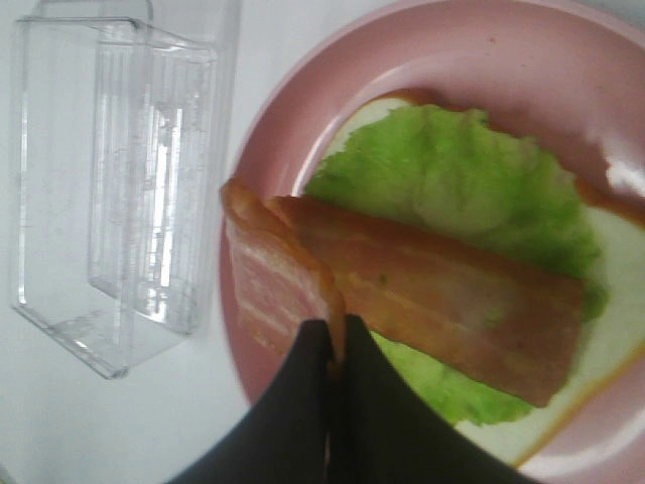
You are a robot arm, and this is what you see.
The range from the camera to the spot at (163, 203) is 30.7 cm.
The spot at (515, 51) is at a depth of 16.8 cm.
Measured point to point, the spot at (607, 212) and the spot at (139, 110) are 20.4 cm apart.
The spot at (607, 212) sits 14.5 cm from the camera.
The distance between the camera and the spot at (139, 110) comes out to 24.5 cm.
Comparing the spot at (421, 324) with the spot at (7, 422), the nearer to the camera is the spot at (421, 324).
